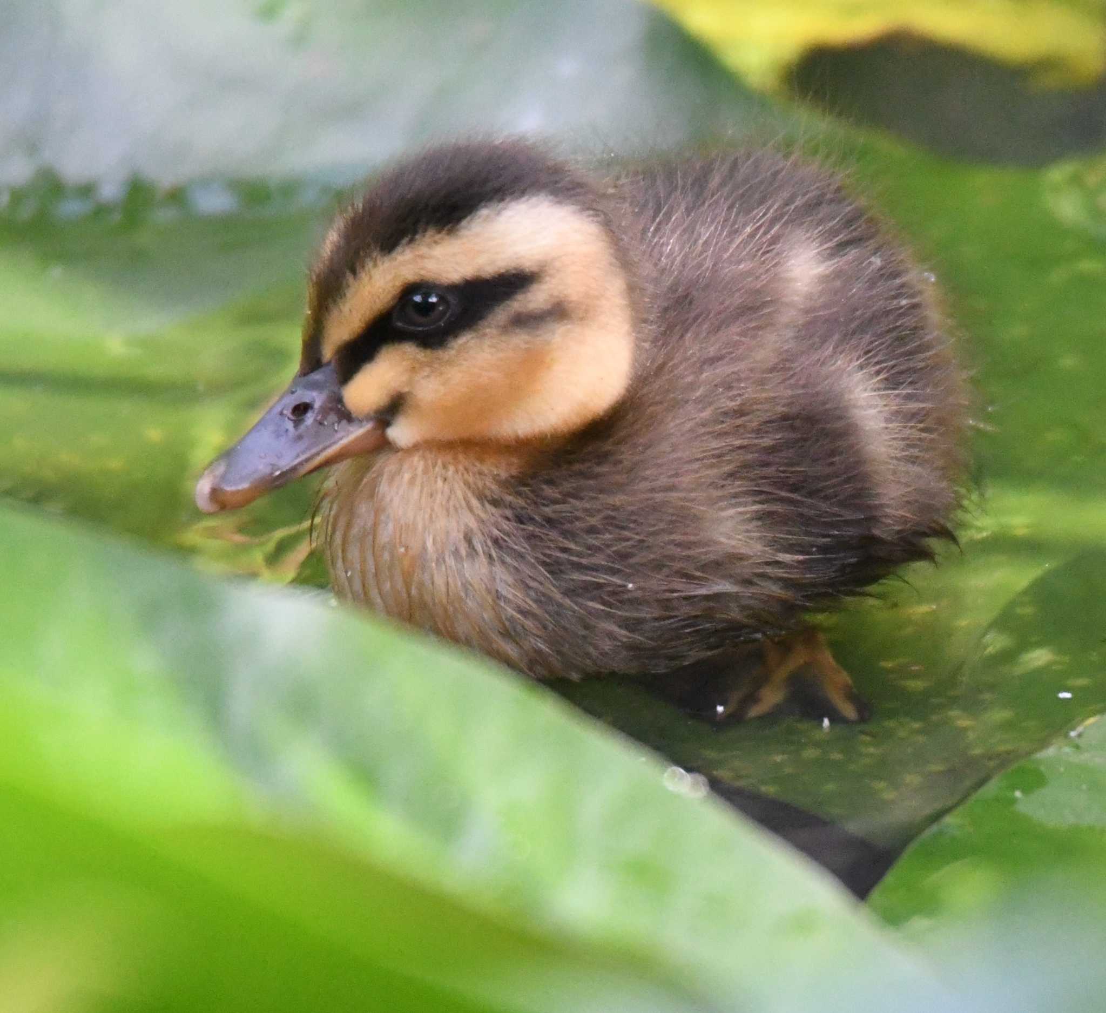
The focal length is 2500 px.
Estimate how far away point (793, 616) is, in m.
0.280
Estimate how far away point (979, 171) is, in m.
0.345
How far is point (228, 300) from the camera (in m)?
0.332
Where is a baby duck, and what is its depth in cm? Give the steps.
Pixel: (616, 411)
Endpoints: (290, 389), (959, 439)
Size in the image = sqrt((959 - 290)^2 + (439 - 389)^2) = 671 px
Actual size: about 7.3 cm
Distance from the camera = focal length * actual size / size in the image = 2500 * 7.3 / 671 = 27.2 cm
